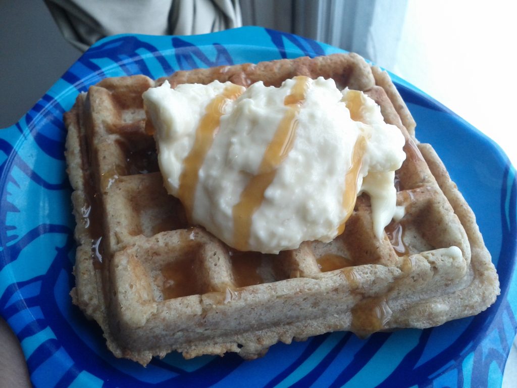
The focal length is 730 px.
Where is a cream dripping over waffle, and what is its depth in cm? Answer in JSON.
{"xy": [275, 158], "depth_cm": 19.1}
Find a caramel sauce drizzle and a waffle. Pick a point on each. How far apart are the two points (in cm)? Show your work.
Caramel sauce drizzle: pixel (267, 166), depth ≈ 19.1 cm
Waffle: pixel (257, 289), depth ≈ 19.3 cm
Gap across the image ≈ 3.3 cm
Depth gap = 19.3 − 19.1 = 0.2 cm
Straight-line distance = √(gap across the image² + depth gap²) = √(3.3² + 0.2²) = 3.3 cm
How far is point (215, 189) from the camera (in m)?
0.19
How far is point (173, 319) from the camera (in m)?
0.19
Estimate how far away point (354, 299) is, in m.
0.20
